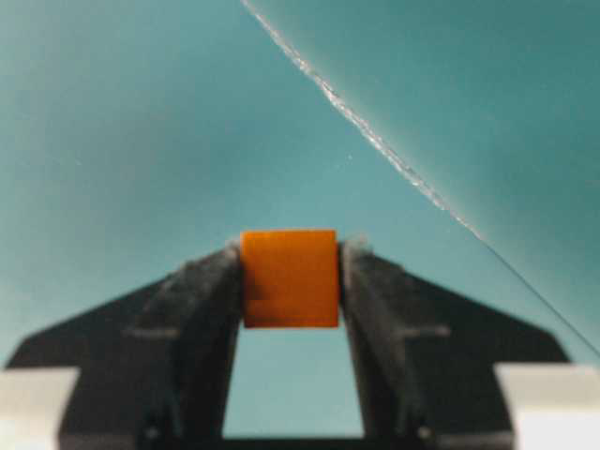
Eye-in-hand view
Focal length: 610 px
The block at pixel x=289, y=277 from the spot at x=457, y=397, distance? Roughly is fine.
That's roughly 7 centimetres.
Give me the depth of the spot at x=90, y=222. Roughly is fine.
Roughly 31 centimetres.
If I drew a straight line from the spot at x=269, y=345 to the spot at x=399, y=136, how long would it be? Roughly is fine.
Straight line: 12 centimetres.
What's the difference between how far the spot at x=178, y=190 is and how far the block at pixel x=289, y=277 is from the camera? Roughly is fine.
It's 17 centimetres farther away.
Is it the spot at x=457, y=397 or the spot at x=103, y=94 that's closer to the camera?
The spot at x=457, y=397.
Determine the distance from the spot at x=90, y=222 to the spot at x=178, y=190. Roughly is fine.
About 5 centimetres.
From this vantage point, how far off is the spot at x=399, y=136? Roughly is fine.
30 centimetres.
